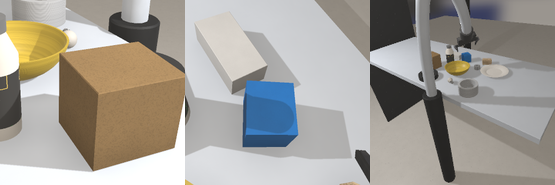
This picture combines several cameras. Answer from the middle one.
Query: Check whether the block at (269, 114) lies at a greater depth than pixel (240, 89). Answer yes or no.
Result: No
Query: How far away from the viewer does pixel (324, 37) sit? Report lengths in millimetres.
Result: 341 millimetres
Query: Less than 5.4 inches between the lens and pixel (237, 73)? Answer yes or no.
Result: No
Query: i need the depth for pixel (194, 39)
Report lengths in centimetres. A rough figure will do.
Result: 29 centimetres
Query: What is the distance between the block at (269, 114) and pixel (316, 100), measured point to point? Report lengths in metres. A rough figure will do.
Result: 0.10 metres
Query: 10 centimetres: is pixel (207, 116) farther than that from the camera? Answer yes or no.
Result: Yes
